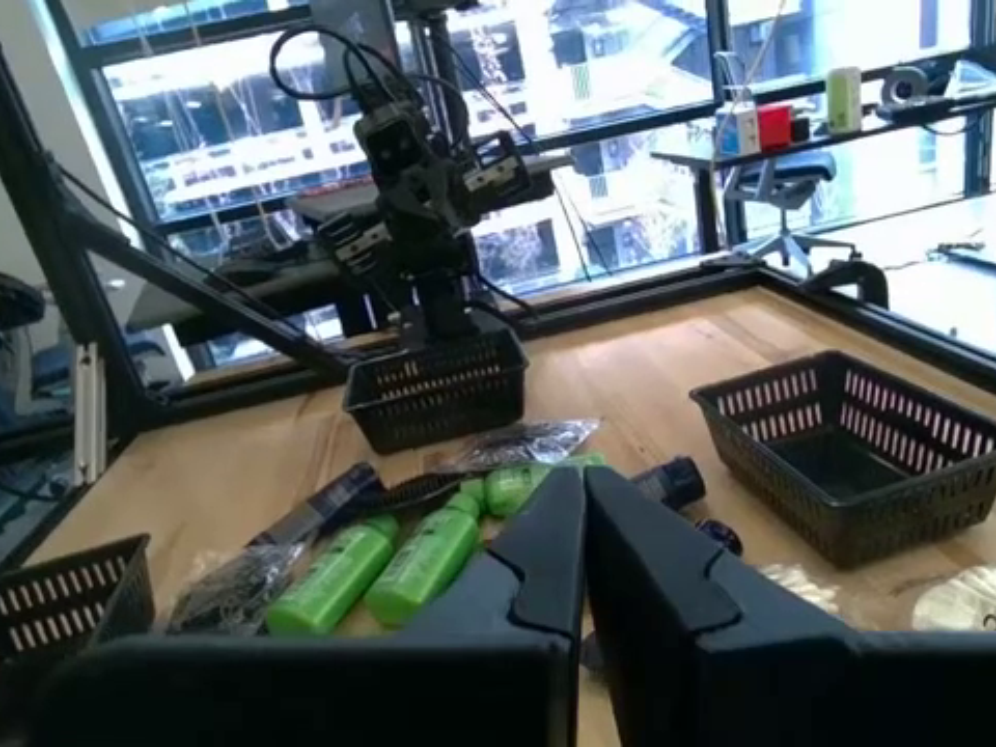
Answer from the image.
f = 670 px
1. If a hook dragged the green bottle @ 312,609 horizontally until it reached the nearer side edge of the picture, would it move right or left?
left
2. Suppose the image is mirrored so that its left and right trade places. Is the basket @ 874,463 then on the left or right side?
left
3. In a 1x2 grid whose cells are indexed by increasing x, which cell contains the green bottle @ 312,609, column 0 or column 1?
column 0
